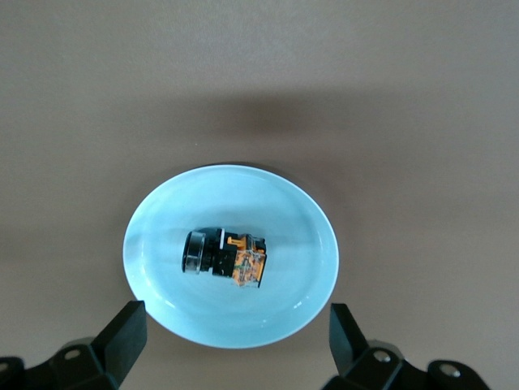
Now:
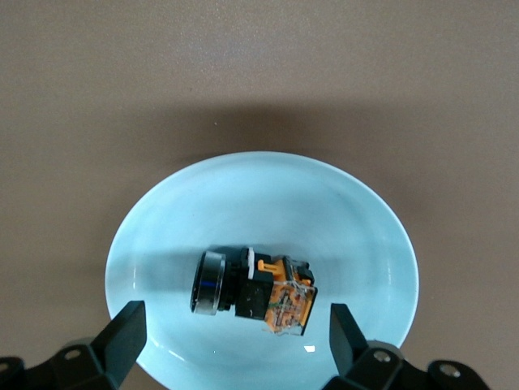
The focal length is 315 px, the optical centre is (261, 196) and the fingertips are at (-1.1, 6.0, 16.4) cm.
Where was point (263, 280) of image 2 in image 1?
[229, 250]
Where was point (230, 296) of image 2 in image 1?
[208, 261]
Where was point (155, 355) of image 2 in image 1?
[156, 303]
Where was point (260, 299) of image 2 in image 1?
[228, 262]
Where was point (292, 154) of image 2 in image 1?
[255, 168]
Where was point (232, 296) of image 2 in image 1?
[209, 261]
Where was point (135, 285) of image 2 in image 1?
[143, 254]
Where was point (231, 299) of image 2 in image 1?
[209, 263]
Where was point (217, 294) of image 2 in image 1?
[199, 260]
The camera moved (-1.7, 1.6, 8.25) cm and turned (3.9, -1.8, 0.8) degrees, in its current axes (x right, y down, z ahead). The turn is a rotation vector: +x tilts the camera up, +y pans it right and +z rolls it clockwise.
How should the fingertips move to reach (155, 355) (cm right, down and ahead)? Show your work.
In image 1: (156, 303)
Lens distortion: small
Corrected for the turn = (156, 303) rotated by (-3.9, 1.8, -0.8) degrees = (166, 328)
Disparity in y = 328 − 355 = -27 px
Pixels from centre = 328 − 196 = 132 px
Depth = (focal length × move down − pixels from centre × move ahead) ÷ disparity = (315 × 1.6 − 132 × 8.25) ÷ (-27) = (504 − 1089) ÷ (-27) = -585 ÷ (-27) = 21.7 cm
Right of the camera ≈ -7.4 cm
Down from the camera ≈ 11.1 cm
From the fingertips = (right, down, depth) − fingertips = (-7.4, 11.1, 21.7) − (-1.1, 6.0, 16.4) = (-6.3, 5.1, 5.3) cm
Between the fingers? no
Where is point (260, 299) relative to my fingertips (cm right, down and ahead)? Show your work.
In image 1: (228, 262)
Lens distortion: small
Corrected for the turn = (228, 262) rotated by (-3.9, 1.8, -0.8) degrees = (239, 285)
Disparity in x = 239 − 260 = -21 px
Pixels from centre = 239 − 261 = -22 px
Depth = (focal length × move right − pixels from centre × move ahead) ÷ disparity = (315 × (-1.7) − (-22) × 8.25) ÷ (-21) = (-535.5 − (-181.5)) ÷ (-21) = -354 ÷ (-21) = 16.9 cm
Right of the camera = (x − centre x) × depth ÷ focal length = (260 − 261) × 16.9 ÷ 315 = -0.1 cm
Down from the camera = (y − centre y) × depth ÷ focal length = (299 − 196) × 16.9 ÷ 315 = 5.5 cm
From the fingertips = (right, down, depth) − fingertips = (-0.1, 5.5, 16.9) − (-1.1, 6.0, 16.4) = (1.0, -0.5, 0.5) cm
Between the fingers? maybe
